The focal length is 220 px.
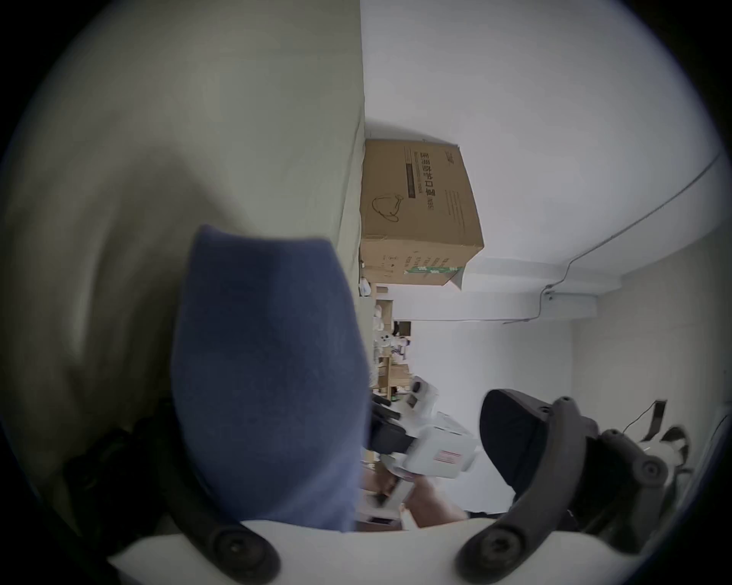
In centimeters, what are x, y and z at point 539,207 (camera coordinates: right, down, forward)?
(131.8, -65.8, 122.3)

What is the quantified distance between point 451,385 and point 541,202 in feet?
9.205

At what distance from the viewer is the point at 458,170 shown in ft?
2.823

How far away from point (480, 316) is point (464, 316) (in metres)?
0.272

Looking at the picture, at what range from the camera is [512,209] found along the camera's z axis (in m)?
1.341

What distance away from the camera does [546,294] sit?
9.694 ft

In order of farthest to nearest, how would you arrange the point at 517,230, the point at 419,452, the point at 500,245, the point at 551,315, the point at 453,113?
the point at 551,315
the point at 500,245
the point at 517,230
the point at 453,113
the point at 419,452

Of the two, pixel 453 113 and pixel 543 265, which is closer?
pixel 453 113

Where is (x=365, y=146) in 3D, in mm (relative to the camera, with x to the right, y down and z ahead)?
(-2, -703, 883)

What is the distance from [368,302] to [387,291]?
7.506 feet

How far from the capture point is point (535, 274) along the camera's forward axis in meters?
2.333

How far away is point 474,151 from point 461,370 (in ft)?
10.027

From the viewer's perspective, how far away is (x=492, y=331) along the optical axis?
3.151 m

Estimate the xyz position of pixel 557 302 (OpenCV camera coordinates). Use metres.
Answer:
(3.458, 0.171, 2.914)

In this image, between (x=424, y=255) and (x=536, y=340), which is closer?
(x=424, y=255)

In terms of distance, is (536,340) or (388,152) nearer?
(388,152)

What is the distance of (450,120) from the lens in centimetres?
75.3

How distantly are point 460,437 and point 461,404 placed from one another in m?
3.475

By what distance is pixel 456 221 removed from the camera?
2.569 ft

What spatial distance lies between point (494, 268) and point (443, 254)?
2014 mm

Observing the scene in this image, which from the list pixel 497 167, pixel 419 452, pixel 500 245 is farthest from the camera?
pixel 500 245

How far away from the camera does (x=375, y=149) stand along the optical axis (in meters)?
0.880

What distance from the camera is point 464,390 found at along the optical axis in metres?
2.990
